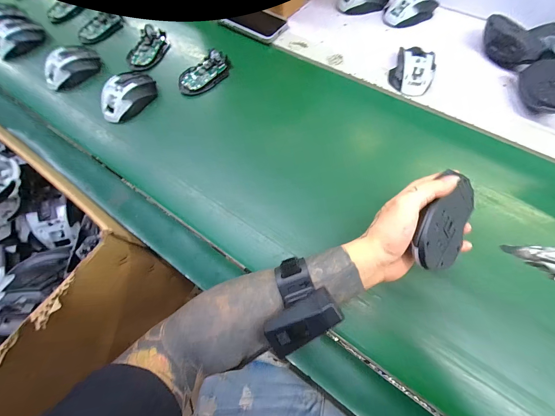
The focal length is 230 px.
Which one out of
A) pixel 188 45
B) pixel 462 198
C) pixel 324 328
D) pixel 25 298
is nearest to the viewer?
pixel 324 328

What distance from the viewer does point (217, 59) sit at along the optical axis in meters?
0.470

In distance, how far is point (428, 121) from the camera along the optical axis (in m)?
0.462

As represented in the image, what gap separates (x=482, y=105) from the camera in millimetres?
428

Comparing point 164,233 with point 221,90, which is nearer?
point 164,233

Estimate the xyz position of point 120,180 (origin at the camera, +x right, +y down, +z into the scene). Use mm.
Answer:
(-262, -45, 392)

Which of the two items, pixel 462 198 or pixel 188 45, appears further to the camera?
pixel 188 45

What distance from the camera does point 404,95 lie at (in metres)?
0.426

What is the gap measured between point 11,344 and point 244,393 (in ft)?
0.967

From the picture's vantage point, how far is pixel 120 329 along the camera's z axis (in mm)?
426

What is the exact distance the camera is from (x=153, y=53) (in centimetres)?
49.9

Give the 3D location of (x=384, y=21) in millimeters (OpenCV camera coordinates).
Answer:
(232, -402, 506)

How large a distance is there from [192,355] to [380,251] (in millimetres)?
209

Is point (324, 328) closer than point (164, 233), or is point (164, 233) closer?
point (324, 328)

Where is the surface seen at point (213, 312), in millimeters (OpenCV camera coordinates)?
(-63, 103, 232)

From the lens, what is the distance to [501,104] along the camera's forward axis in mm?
416

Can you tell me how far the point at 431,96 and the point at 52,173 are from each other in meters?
0.661

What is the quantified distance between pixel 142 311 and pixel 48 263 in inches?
6.67

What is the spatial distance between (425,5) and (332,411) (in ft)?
2.567

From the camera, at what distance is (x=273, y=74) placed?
1.603ft

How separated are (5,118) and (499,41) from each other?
0.920 m

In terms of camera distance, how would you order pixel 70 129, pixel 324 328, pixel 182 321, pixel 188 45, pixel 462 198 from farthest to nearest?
1. pixel 188 45
2. pixel 70 129
3. pixel 462 198
4. pixel 182 321
5. pixel 324 328

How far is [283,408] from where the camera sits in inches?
13.68
